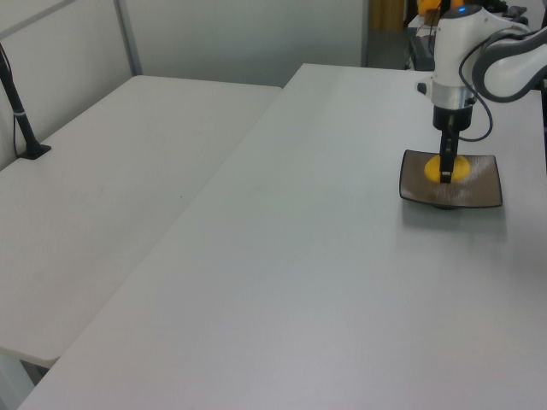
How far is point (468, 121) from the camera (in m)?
1.054
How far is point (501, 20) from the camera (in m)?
0.936
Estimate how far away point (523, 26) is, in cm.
93.9
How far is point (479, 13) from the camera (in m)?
0.924
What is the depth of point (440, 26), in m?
0.958
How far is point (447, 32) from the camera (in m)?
0.945
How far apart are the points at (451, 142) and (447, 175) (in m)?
0.080
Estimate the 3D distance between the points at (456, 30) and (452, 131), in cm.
20.8
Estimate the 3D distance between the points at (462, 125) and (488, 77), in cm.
18.1
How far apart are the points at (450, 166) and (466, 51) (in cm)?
23.7
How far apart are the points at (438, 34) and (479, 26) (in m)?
0.073
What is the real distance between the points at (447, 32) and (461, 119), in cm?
17.9
